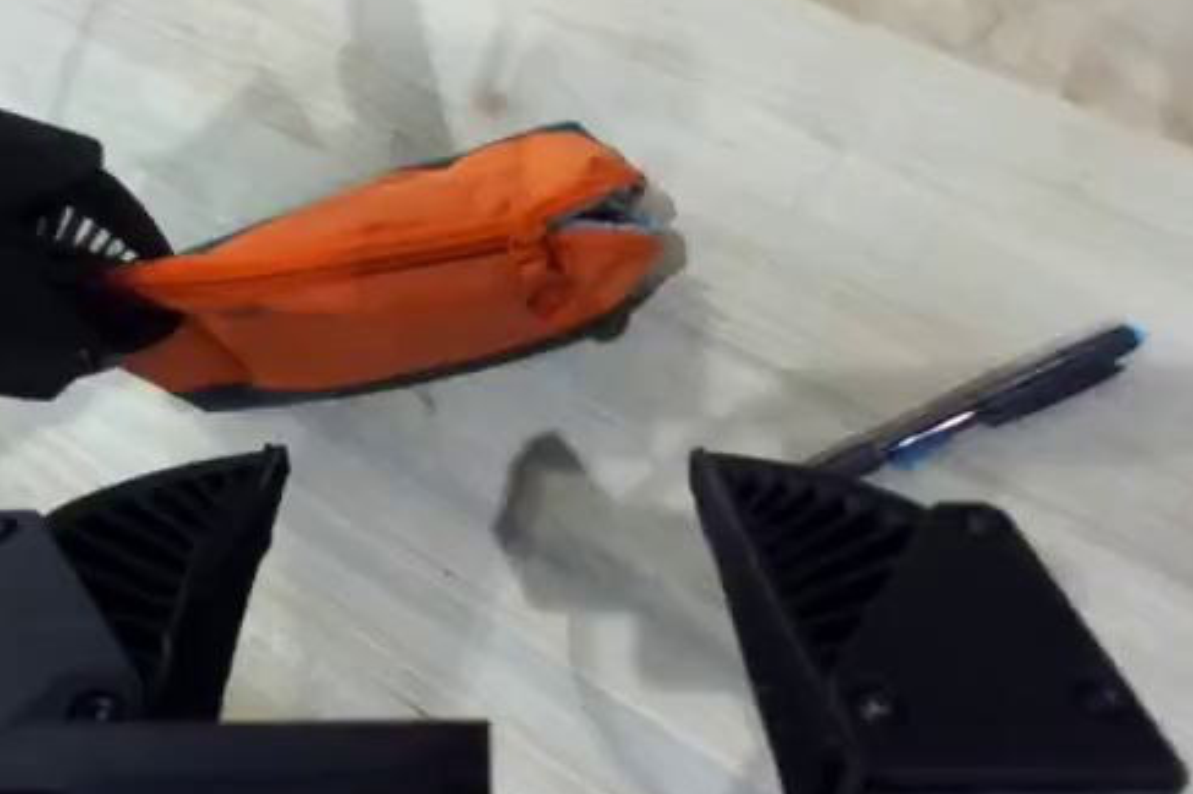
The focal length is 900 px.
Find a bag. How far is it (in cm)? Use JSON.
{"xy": [395, 280], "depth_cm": 30.7}
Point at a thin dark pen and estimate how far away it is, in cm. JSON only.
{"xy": [981, 395], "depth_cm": 32.4}
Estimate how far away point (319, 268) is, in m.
0.31
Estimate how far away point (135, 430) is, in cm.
43.8
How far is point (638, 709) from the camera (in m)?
0.37
